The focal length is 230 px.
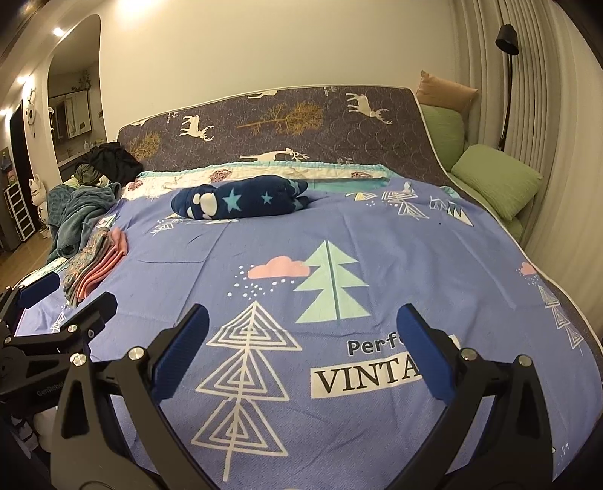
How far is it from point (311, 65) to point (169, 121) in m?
0.895

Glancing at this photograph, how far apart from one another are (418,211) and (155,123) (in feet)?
4.856

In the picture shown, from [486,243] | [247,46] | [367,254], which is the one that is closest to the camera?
[367,254]

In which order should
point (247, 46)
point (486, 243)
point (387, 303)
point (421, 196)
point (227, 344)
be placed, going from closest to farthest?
1. point (227, 344)
2. point (387, 303)
3. point (486, 243)
4. point (421, 196)
5. point (247, 46)

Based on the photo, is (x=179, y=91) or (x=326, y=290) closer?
(x=326, y=290)

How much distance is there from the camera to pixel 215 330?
0.789 feet

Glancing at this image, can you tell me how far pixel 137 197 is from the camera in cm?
83.7

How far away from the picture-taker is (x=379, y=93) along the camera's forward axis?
104.6 cm

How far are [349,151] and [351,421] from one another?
1.015 meters

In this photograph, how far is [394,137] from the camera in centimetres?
101.0

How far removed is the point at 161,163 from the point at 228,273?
107.0cm

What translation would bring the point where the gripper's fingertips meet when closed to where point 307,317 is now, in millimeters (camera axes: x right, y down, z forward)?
(4, 52, 130)

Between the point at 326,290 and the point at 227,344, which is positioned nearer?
the point at 227,344

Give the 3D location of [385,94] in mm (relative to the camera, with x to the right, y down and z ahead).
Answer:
(456, -806, 1042)

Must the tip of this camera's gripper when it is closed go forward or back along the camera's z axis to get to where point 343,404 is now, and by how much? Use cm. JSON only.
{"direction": "forward", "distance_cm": 4.0}

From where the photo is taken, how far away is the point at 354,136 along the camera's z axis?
1.024 m

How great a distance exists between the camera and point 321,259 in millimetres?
347

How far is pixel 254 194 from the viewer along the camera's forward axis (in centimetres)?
50.9

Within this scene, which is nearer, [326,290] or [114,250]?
[326,290]

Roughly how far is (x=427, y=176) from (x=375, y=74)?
0.702m

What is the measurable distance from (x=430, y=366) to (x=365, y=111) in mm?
1240

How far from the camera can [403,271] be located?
1.032 ft

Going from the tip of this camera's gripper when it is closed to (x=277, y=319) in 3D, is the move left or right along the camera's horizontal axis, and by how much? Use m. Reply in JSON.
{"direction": "left", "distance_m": 0.031}

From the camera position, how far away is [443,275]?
0.301m

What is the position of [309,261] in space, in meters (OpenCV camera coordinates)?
(0.010, 0.031, 0.346)

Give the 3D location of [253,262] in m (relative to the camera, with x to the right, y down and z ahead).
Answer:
(-0.075, 0.033, 0.346)

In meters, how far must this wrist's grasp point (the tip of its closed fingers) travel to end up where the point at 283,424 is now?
0.127
